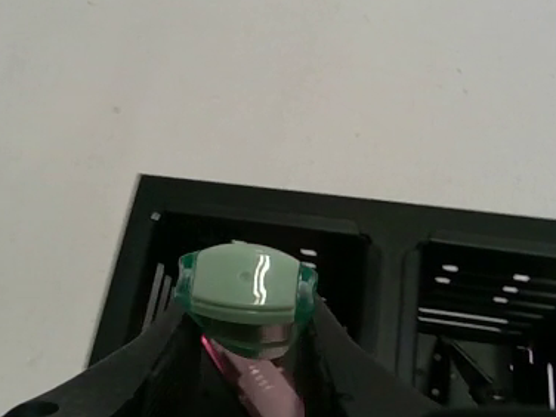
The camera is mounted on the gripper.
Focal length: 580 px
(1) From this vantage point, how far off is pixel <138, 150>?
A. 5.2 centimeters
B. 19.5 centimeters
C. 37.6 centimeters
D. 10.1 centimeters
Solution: C
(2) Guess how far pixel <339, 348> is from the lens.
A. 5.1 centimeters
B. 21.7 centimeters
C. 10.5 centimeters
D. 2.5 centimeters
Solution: C
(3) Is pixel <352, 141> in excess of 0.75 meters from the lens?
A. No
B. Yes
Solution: A
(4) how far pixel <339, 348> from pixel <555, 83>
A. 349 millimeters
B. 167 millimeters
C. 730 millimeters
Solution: A
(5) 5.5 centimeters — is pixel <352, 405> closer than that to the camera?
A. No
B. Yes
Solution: A
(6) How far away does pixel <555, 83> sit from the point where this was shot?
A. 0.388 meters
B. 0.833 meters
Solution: A
